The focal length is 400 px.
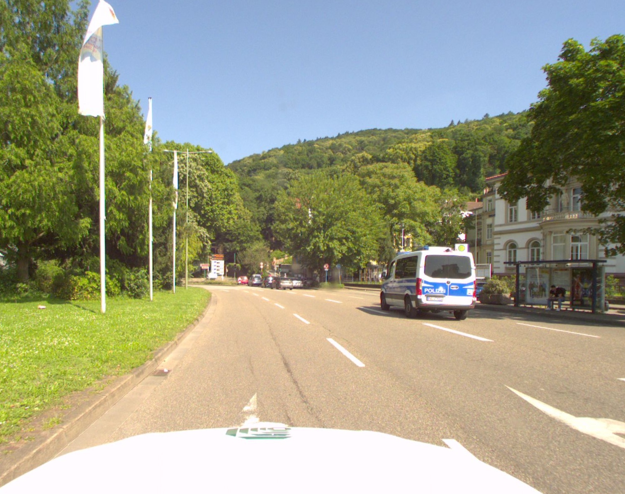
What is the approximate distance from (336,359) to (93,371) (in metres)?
4.07

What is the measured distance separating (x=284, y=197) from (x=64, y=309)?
41569mm

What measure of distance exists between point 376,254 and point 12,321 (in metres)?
54.5

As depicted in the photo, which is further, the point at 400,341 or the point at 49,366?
the point at 400,341

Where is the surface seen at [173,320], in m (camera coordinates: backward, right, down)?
(-11.08, -4.06, 2.08)

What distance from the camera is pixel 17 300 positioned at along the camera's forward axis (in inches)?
610

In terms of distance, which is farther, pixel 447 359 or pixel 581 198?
pixel 581 198

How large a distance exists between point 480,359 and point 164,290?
26.4 metres

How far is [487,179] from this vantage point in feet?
154

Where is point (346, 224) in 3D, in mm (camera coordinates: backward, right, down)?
(-53899, 4042, -2805)

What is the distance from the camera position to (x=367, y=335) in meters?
10.2

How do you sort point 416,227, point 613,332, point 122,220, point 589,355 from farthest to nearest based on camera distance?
1. point 416,227
2. point 122,220
3. point 613,332
4. point 589,355

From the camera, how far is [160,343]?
759cm

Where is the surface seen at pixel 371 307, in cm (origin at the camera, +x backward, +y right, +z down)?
(-1914, 258, 280)

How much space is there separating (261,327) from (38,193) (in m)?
9.42

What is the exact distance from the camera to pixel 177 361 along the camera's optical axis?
22.7 ft

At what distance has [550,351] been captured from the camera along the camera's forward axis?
8388 mm

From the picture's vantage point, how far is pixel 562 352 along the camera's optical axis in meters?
8.42

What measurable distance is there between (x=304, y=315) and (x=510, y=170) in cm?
1044

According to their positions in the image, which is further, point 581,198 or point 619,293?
point 619,293

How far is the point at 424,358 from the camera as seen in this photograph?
7.46 m

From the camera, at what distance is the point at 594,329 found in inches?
514

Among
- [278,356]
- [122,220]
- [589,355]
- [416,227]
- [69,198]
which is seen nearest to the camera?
[278,356]
